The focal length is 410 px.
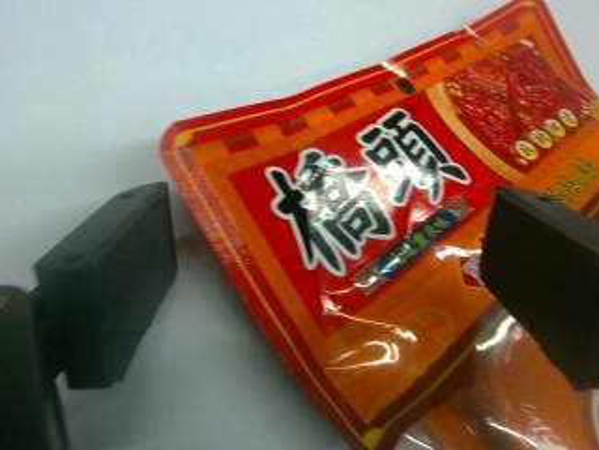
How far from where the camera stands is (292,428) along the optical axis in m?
0.095

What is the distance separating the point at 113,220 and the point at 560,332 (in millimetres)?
87

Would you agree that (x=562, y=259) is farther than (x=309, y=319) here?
No

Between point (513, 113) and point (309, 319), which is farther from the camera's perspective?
point (513, 113)

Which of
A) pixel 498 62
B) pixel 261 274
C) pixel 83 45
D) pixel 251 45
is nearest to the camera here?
pixel 261 274

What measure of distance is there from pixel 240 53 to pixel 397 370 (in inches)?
4.43

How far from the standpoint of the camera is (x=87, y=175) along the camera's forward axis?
0.106m

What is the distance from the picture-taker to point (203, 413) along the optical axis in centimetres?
9.0

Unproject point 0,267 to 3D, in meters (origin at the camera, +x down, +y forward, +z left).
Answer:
(0.010, 0.092, 0.068)

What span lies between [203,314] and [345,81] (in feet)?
0.289

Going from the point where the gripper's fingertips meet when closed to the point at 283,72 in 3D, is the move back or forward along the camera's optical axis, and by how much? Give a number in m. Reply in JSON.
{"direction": "forward", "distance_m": 0.035}

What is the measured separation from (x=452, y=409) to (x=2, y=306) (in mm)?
93

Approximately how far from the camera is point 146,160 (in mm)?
113

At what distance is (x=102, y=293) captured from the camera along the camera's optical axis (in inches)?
2.63

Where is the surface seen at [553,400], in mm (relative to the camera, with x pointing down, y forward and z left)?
(43, 99, -63)

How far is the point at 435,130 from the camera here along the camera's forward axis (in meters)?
0.138

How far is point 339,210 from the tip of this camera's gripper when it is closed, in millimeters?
8

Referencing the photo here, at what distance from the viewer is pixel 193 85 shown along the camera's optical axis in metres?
0.129

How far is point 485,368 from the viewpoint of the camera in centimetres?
9.9

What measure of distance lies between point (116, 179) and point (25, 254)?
0.028m

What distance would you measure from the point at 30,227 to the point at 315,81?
10.0cm

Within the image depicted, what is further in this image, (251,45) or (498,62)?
(498,62)

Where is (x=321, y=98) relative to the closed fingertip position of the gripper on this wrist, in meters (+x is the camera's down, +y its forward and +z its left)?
(-0.036, 0.021, -0.001)

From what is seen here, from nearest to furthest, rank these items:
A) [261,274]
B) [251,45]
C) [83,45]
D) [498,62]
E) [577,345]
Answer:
[577,345]
[261,274]
[83,45]
[251,45]
[498,62]

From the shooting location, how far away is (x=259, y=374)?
97 millimetres

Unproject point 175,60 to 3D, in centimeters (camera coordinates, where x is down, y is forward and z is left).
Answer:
(-5.3, 13.1, 4.0)

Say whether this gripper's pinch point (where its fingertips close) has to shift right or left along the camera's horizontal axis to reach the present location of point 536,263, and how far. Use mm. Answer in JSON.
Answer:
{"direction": "right", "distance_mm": 42}
